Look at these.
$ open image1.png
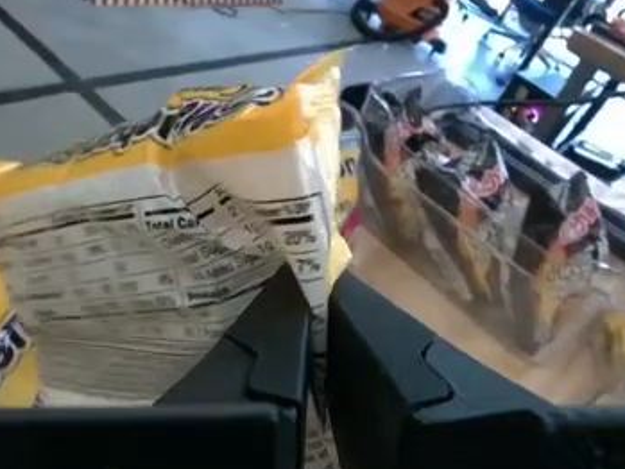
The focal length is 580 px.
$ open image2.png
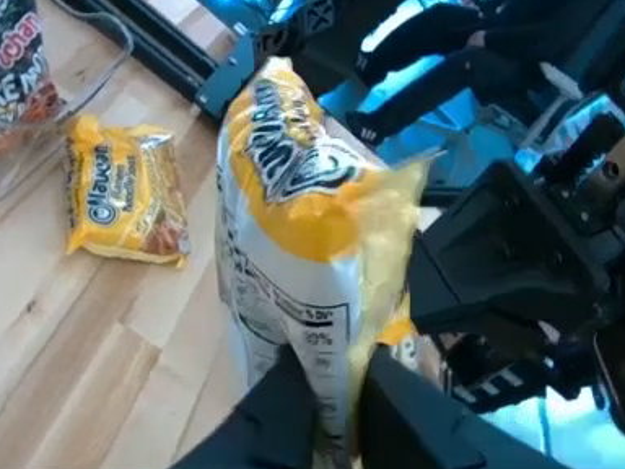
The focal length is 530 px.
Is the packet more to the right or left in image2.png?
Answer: Left
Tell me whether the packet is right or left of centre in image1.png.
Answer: Right
